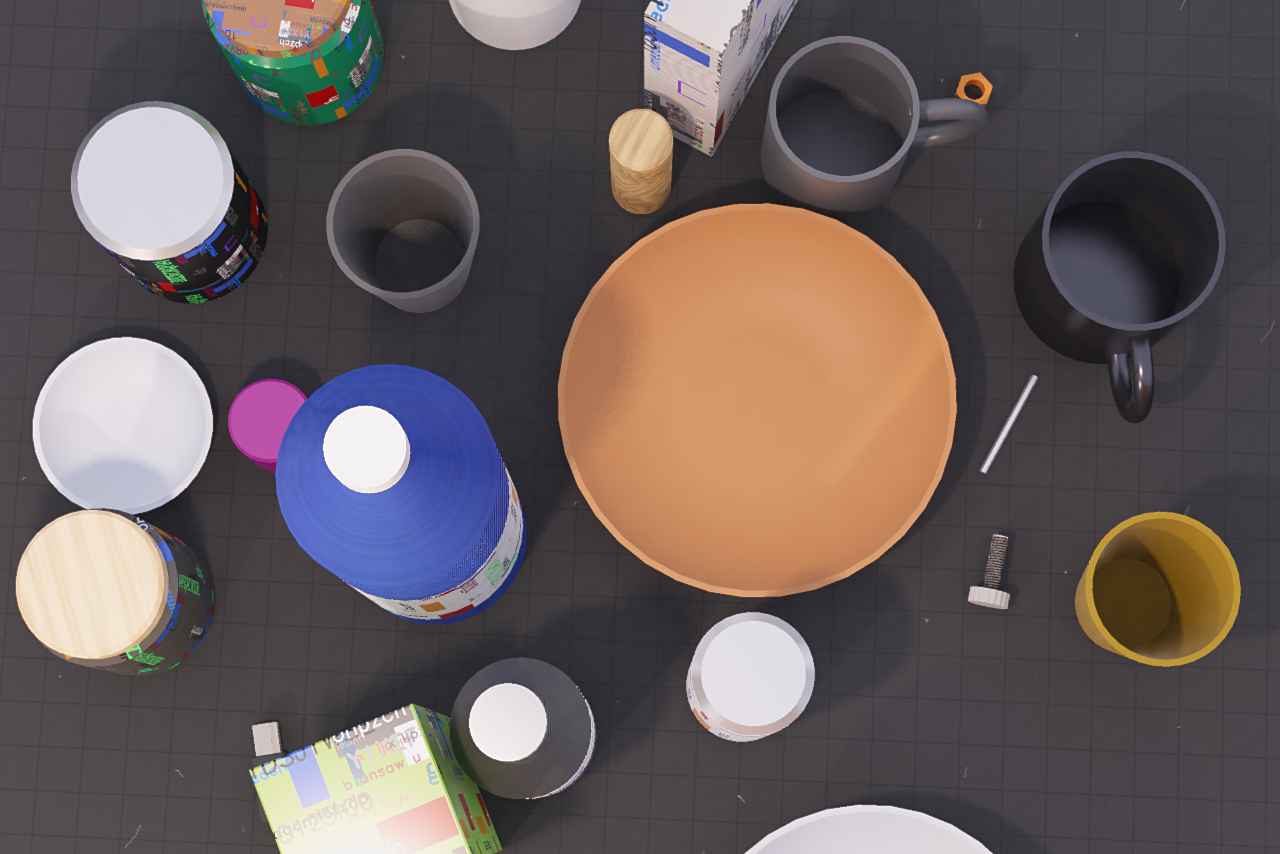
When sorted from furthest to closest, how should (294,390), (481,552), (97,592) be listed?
1. (294,390)
2. (97,592)
3. (481,552)

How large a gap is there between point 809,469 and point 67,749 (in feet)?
1.256

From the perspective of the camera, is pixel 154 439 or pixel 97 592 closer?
pixel 97 592

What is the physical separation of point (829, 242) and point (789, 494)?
0.406ft

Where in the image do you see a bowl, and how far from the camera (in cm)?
[122,425], 120.8 cm

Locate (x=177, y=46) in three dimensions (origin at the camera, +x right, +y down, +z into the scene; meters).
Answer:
(-0.232, -0.191, 1.239)

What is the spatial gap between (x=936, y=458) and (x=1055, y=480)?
0.073 metres

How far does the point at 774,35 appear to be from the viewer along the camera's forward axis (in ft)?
4.002

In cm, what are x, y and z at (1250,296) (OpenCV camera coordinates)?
(30.1, -6.4, 122.0)

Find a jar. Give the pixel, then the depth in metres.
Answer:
(114, 593), 1.081 metres

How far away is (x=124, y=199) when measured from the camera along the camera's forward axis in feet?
3.659

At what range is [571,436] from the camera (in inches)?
46.15

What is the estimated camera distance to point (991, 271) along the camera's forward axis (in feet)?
4.009

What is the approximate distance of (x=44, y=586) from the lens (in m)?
1.082

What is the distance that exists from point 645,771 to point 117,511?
28.1cm

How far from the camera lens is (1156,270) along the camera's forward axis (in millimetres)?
1218

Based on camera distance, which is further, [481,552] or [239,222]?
[239,222]

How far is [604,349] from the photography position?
3.922ft

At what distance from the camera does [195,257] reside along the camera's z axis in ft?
3.710
